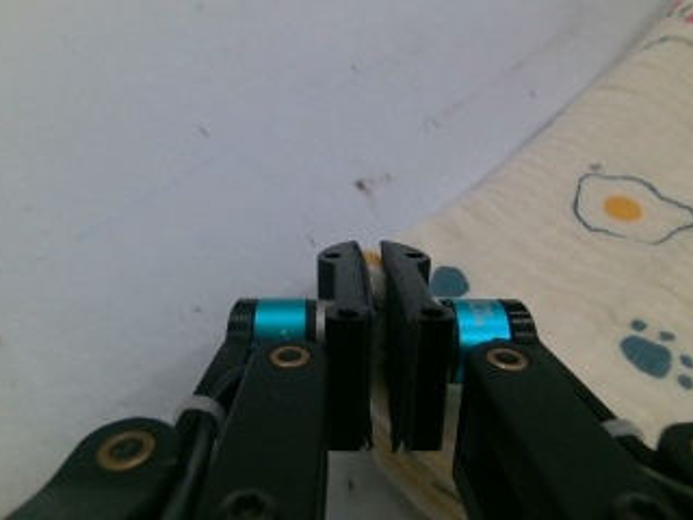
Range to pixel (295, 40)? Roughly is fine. approx. 7 inches
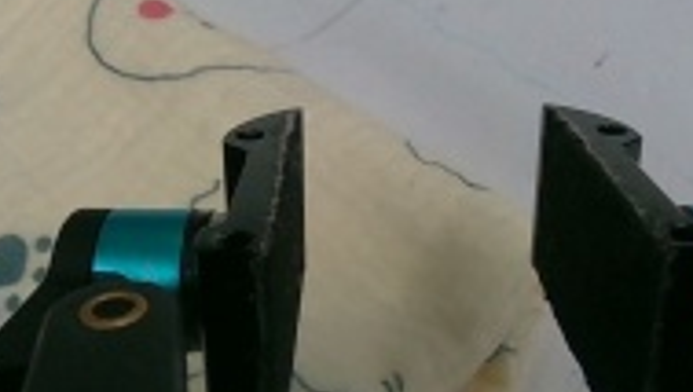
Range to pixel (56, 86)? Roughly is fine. approx. 6 inches
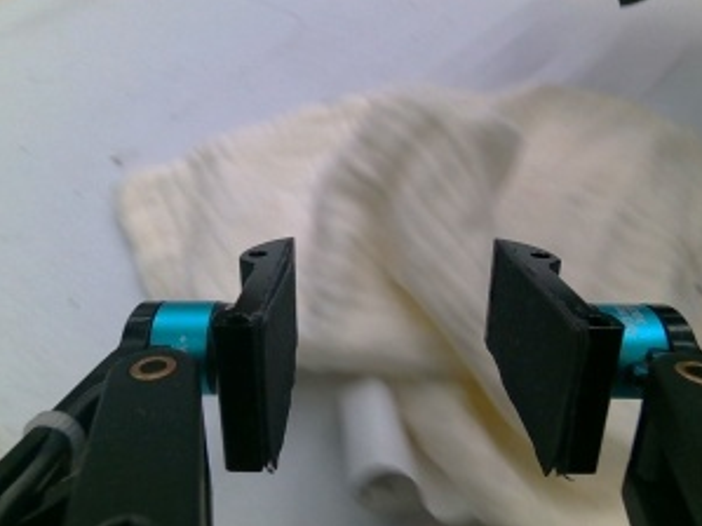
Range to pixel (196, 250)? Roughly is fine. approx. 9 inches
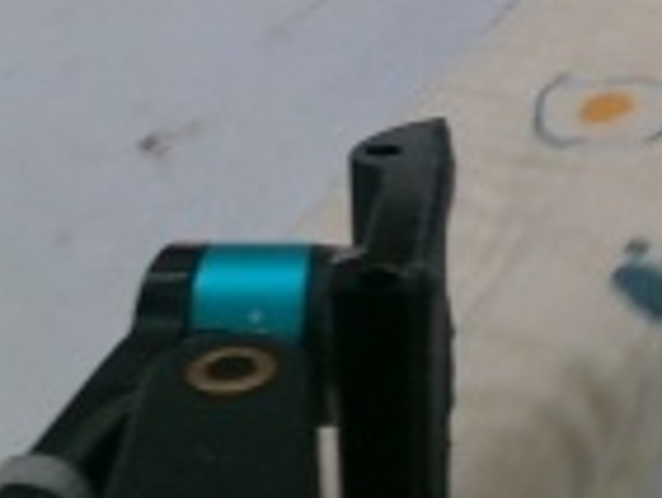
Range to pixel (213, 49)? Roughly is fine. approx. 9 inches
